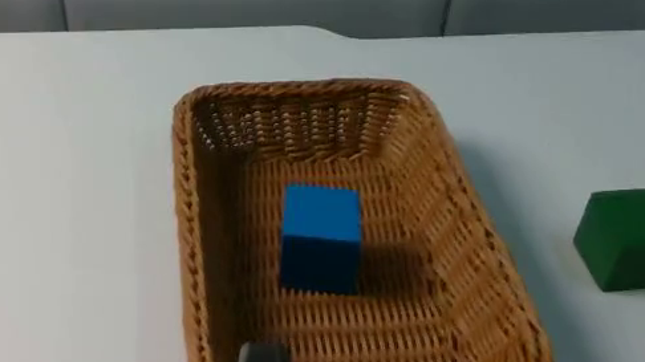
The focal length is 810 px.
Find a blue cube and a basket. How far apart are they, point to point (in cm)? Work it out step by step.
Blue cube: at (321, 236), depth ≈ 50.9 cm
Basket: at (203, 267), depth ≈ 48.9 cm
Gap across the image ≈ 7.5 cm
Depth gap = 50.9 - 48.9 = 2.0 cm
Total distance = sqrt(gap across the image^2 + depth gap^2) = sqrt(7.5^2 + 2.0^2) = 7.8 cm
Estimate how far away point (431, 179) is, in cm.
57.8
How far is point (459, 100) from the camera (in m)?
0.730
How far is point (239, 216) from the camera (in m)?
0.599
